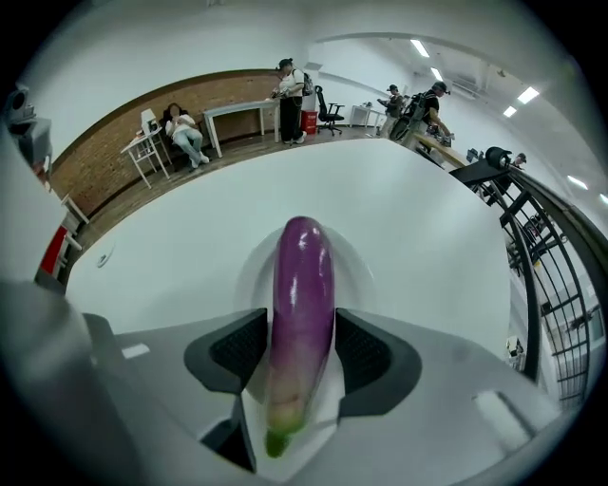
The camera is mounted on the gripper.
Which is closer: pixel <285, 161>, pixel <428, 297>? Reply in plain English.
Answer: Pixel <428, 297> is the nearer one.
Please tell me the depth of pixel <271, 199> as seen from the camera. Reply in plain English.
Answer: Somewhere near 200 millimeters.
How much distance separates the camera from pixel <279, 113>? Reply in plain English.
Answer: Roughly 2056 millimeters from the viewpoint.
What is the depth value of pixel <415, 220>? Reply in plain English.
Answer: 192 millimeters or so.
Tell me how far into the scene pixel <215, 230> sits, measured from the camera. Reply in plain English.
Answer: That's 162 millimeters.
